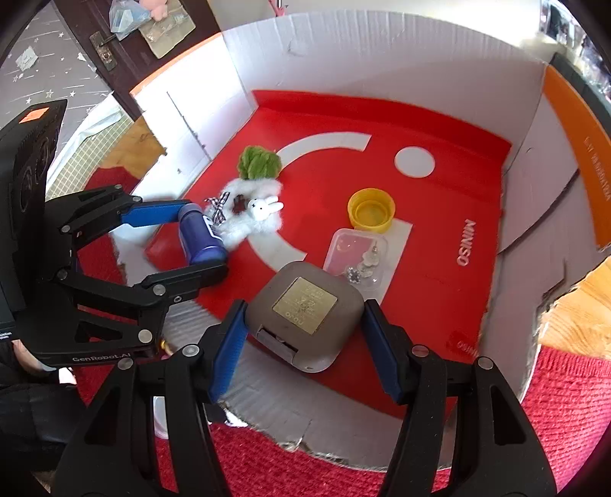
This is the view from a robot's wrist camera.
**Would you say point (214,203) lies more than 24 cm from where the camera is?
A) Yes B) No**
B

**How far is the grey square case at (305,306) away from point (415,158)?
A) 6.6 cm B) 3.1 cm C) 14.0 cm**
C

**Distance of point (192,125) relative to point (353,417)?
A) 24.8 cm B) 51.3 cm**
A

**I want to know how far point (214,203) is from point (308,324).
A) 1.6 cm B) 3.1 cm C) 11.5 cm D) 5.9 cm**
C

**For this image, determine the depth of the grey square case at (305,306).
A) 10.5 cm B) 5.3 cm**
A

